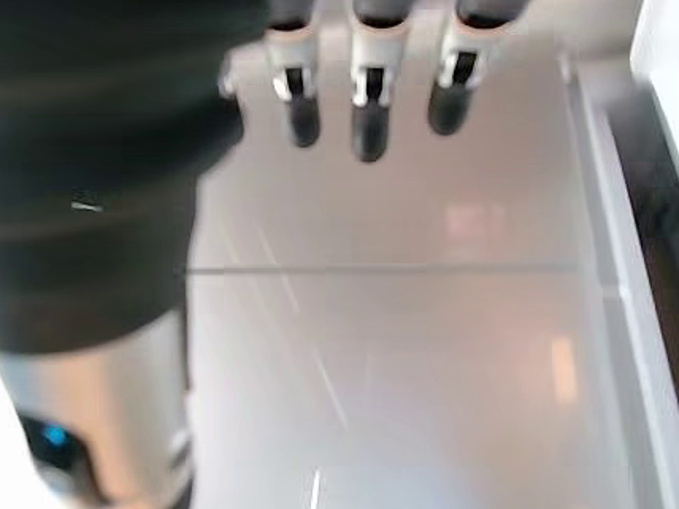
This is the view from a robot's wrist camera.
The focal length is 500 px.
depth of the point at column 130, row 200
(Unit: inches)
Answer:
I'd say 2.9 inches.
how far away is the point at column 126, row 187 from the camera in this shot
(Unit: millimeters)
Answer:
I'd estimate 73 millimeters.
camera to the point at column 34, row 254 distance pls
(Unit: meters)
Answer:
I'd estimate 0.073 meters.
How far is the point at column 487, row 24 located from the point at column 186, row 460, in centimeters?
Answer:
It's about 14.3 centimeters.
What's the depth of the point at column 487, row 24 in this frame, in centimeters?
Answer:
Somewhere near 14.8 centimeters.
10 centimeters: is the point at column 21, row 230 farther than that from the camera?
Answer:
Nope.
